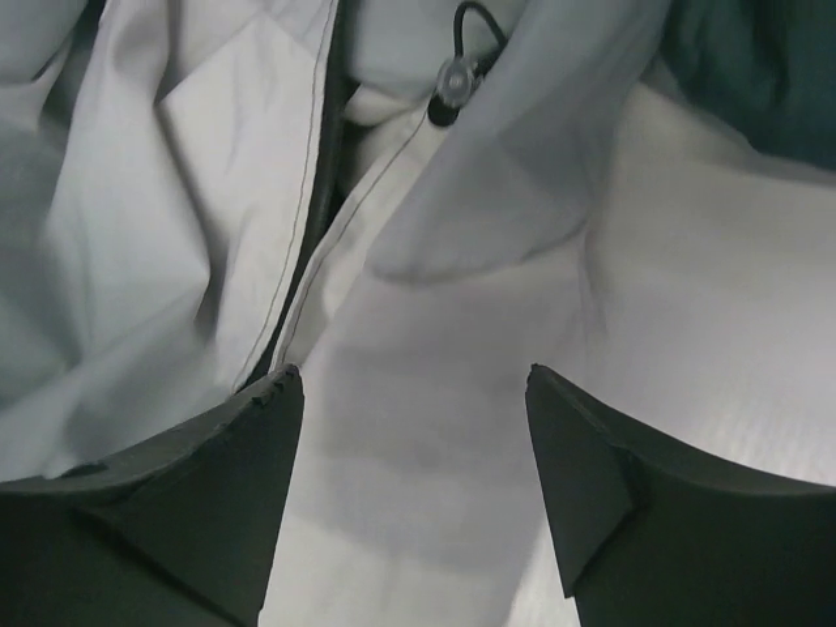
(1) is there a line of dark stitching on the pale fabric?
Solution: yes, dark stitching runs along the edges of the pale fabric.
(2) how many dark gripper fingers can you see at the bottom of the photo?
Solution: two fingers
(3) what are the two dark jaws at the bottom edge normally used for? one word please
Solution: gripping
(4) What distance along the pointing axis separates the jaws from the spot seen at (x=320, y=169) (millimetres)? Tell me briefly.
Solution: 86 mm.
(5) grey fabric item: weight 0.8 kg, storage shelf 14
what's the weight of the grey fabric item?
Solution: the grey fabric item weighs 0.8 kg.
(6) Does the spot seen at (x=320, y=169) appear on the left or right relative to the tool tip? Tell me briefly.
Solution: That's left.
